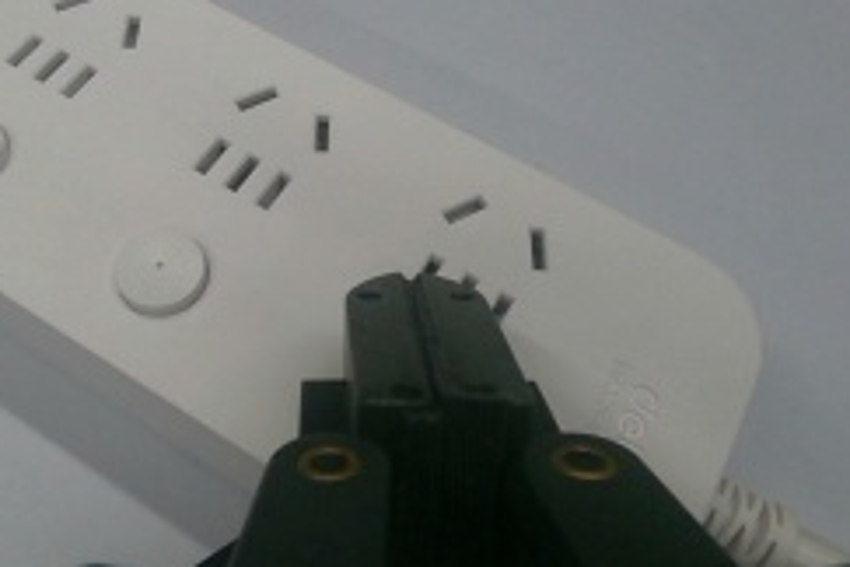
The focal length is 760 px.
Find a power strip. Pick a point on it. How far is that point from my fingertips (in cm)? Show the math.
Where the fingertips would meet: at (384, 337), depth ~ 11.2 cm
Power strip: at (138, 173), depth ~ 12.6 cm
Forward = object depth - fingertip depth = 12.6 - 11.2 = 1.4 cm
Right of the fingertips ~ -4.0 cm
Down from the fingertips ~ -2.6 cm
Total distance = sqrt(forward**2 + right**2 + down**2) = sqrt(1.4**2 + (-4.0)**2 + (-2.6)**2) = 5.0 cm
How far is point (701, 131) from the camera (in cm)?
17.2
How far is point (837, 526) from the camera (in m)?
0.137
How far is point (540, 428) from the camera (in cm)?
8.0
